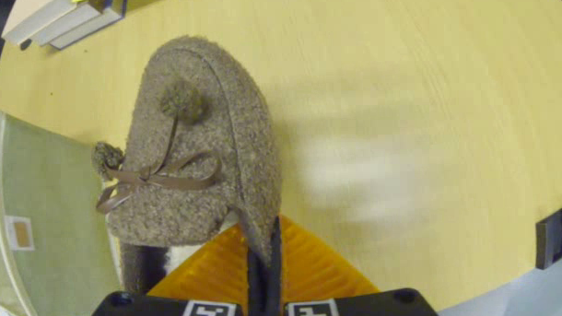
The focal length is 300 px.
The distance from the camera to the wooden table @ 446,42 comes out to 29 cm.
The 3D distance between the surface at 359,139 and the wooden table @ 446,42 comes to 17 cm.
The surface at 270,93 and the surface at 509,169 sit about 29 cm from each other.
Comparing the surface at 60,279 with the surface at 310,282, the object at greater depth is the surface at 60,279.
The actual distance between the surface at 60,279 and the surface at 364,80 is close to 42 cm.
The surface at 270,93 has a depth from the camera of 33 cm.
The Euclidean distance from the surface at 54,244 to the surface at 310,282 measures 29 cm.
The distance from the camera to the surface at 359,139 comes out to 30 cm.
